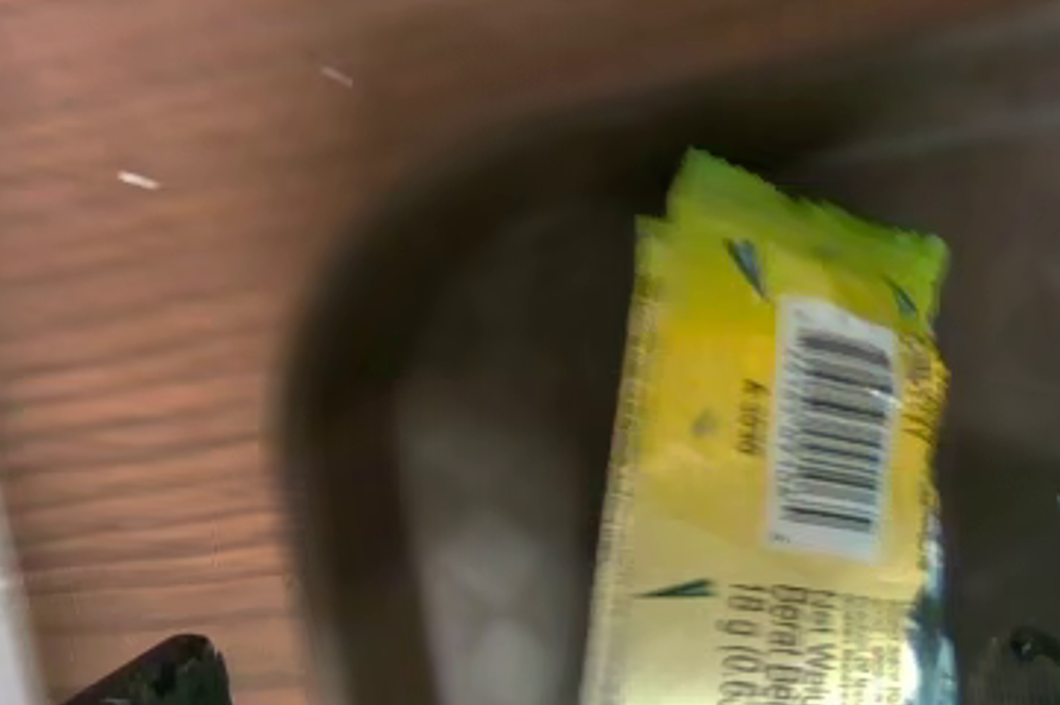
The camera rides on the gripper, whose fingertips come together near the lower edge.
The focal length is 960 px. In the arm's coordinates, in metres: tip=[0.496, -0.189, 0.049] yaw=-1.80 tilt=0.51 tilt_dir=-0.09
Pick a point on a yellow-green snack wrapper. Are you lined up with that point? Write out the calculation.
Yellow-green snack wrapper: at (767, 694)
Going straight down, the gripper lands at: (600, 625)
Gap right in the image ≈ 0.020 m
Gap up in the image ≈ -0.008 m
Image right, in the arm's axes = (cos(yaw), sin(yaw)) = (cos(-1.80), sin(-1.80)) = (-0.227, -0.974)
Image up, in the arm's axes = (-sin(yaw), cos(yaw)) = (0.974, -0.227)
Move = gap right × image right + gap up × image up = 0.020 × (-0.227, -0.974) + (-0.008) × (0.974, -0.227) = (-0.012, -0.018) m
Target = tip + move = (0.496, -0.189) + (-0.012, -0.018) = (0.484, -0.207) m
Length of the move = √((-0.012)² + (-0.018)²) = 0.022 m
Lined up (within 0.02 m)? 0.022 ≥ 0.02, so no
